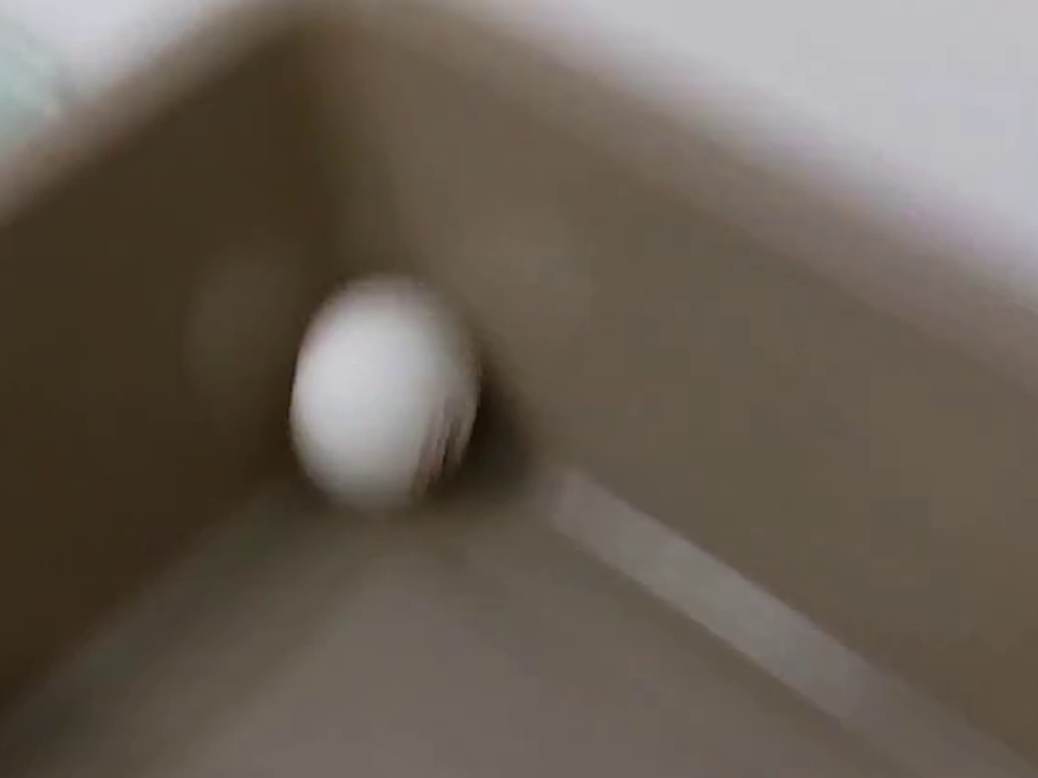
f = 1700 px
Input: Compared with the ball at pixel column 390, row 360, is the box at pixel column 743, row 756 on the right or the left in the picture?
Output: right
Input: in the photo, does the ball have to go down or up to get to the box at pixel column 743, row 756?
Output: down
Input: Is the ball under 5cm across?
Output: yep
